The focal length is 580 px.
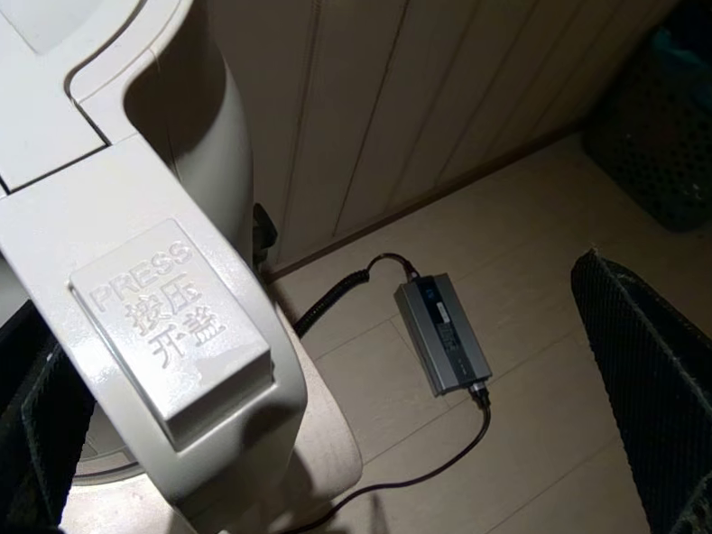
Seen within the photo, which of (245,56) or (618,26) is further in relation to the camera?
(618,26)

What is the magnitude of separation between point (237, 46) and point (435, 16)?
272 millimetres

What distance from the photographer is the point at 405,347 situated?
113.2cm

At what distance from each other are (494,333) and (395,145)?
443 mm

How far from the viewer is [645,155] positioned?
1.272 metres

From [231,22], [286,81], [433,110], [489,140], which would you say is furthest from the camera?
[489,140]

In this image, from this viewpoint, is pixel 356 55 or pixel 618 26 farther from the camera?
pixel 618 26

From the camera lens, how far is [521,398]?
1.130 meters

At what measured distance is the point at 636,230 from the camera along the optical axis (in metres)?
1.348

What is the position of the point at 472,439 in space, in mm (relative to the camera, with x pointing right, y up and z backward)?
(209, -314, -1072)

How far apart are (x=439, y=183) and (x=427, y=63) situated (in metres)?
0.454

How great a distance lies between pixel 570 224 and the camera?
1.323 metres

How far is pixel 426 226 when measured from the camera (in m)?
1.258

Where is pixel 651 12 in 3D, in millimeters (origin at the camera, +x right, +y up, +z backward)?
(517, 449, -1077)

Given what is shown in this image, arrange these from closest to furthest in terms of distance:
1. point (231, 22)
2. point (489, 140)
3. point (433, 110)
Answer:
point (231, 22) → point (433, 110) → point (489, 140)

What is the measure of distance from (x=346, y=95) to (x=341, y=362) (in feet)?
1.720

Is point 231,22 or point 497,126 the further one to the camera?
point 497,126

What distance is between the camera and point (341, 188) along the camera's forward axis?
0.994 m

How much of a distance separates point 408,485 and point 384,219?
0.529m

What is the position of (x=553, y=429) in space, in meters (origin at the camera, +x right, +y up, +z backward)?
(0.366, -0.305, -1.115)

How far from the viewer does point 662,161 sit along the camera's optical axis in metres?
1.251

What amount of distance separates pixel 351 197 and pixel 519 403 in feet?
1.644

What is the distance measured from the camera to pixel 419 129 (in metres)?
0.969
